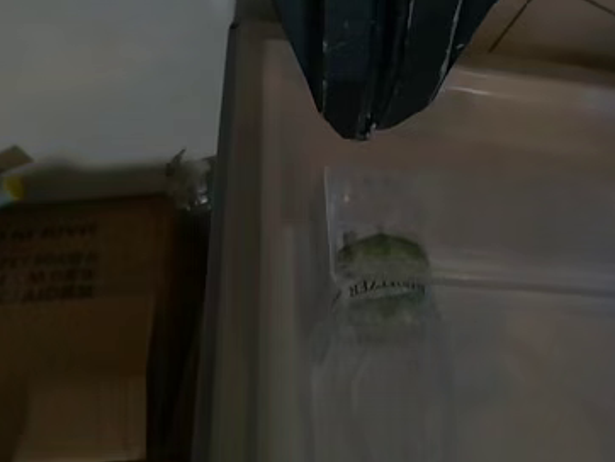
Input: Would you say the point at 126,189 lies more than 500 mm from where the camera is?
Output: Yep.
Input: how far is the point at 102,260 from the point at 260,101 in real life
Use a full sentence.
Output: In the real scene, the point at 260,101 and the point at 102,260 are separated by 318 mm, point to point.
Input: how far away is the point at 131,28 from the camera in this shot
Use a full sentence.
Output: The depth of the point at 131,28 is 668 mm.
